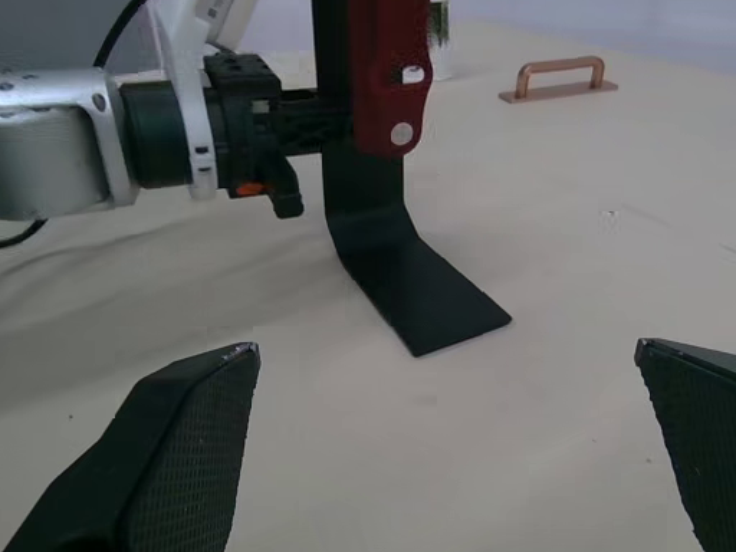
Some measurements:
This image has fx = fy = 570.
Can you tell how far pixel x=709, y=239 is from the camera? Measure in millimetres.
333 mm.
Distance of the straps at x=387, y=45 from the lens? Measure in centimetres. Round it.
23 cm.
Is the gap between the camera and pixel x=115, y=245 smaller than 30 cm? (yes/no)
No.
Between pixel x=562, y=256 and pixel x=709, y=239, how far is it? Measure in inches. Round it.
4 in.
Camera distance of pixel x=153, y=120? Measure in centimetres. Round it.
25 cm.
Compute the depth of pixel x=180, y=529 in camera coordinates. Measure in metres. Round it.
0.07 m.
